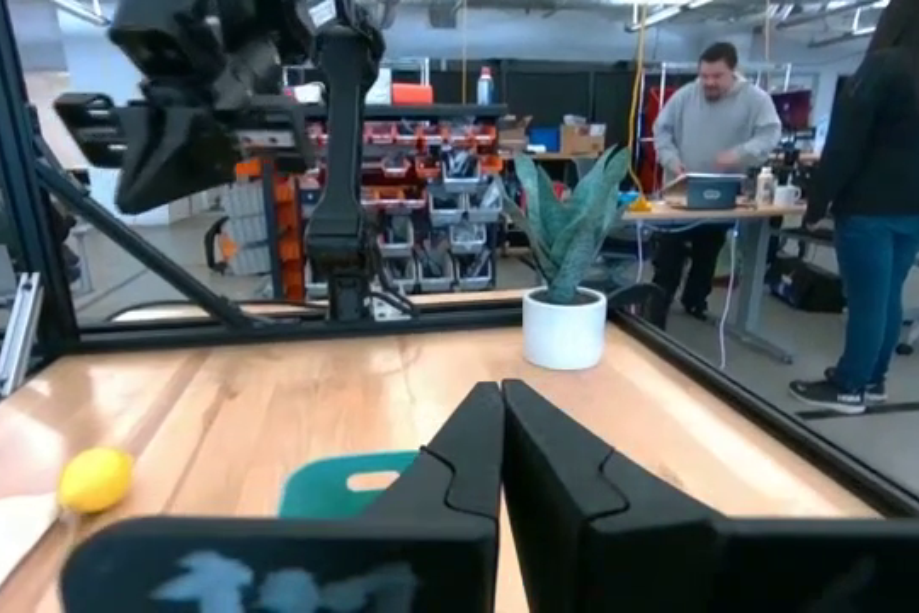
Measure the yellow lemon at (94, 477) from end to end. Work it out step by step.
Real span ≈ 4.1 cm
Edge pixels: (91, 512), (98, 448)
Span in pixels = √((98 - 91)² + (512 - 448)²) = 64 px
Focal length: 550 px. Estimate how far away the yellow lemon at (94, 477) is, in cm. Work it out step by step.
Depth = focal length · real span / span in pixels = 550 · 4.1 / 64 = 35.2 cm
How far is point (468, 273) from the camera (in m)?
2.12
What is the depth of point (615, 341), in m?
0.67
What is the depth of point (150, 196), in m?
0.36
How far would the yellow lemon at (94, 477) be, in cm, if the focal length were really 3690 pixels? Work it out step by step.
Depth = focal length · real span / span in pixels = 3690 · 4.1 / 64 = 236.4 cm
